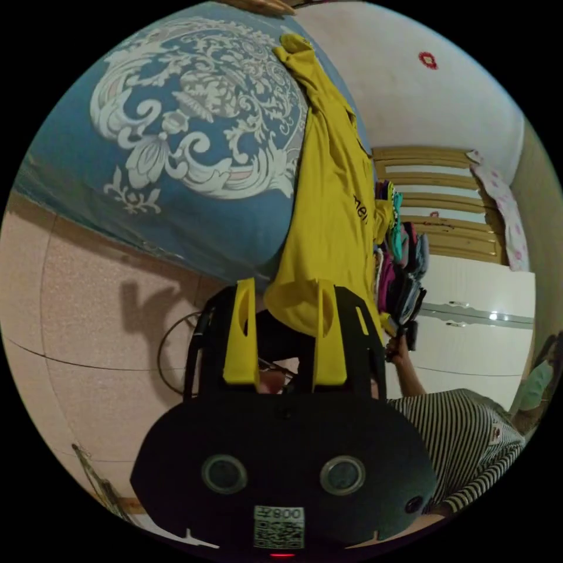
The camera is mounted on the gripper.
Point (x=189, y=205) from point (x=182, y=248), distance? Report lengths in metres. About 0.145 m, straight-line.
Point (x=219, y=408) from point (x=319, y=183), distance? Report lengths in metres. About 0.334 m, straight-line.
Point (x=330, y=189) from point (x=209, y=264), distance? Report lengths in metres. About 0.329 m, straight-line.
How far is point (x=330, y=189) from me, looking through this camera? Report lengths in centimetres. I'd estimate 35.0 cm.
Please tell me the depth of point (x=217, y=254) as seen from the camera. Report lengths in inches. Approximately 10.1 in.
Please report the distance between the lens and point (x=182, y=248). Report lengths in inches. About 10.3 in.
